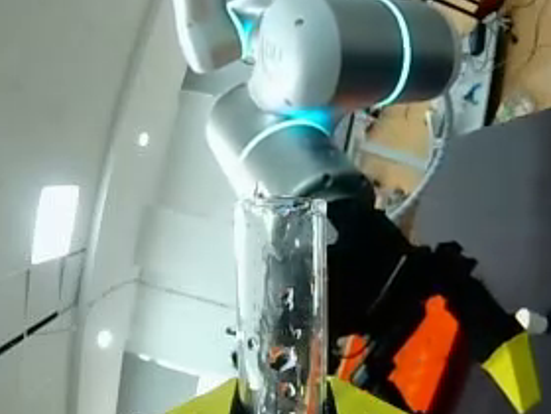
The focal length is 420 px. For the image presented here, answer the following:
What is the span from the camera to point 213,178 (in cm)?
524.4

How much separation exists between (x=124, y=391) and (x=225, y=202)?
3.141 m

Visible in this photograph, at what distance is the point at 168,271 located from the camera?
17.237 ft

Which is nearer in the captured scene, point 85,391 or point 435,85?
point 435,85

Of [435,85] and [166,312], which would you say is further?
[166,312]

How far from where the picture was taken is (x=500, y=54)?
1.949 meters

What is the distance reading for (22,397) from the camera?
2731mm

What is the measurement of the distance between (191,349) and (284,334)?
224.12 inches

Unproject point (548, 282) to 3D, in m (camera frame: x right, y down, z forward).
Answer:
(0.246, 0.066, 0.316)

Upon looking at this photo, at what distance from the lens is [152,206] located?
5.236 meters

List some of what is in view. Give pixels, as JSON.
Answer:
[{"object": "small white stopper", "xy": [530, 320]}, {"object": "clear glass test tube", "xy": [280, 326]}]

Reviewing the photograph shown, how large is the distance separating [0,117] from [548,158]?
2.546m

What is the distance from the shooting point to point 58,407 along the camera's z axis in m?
3.462

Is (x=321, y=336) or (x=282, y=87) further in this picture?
(x=282, y=87)

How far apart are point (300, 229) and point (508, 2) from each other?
253.7cm

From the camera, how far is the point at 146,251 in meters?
5.232

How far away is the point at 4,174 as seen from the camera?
2.191 meters

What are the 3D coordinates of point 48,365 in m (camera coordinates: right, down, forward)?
(-2.070, 1.413, 3.196)
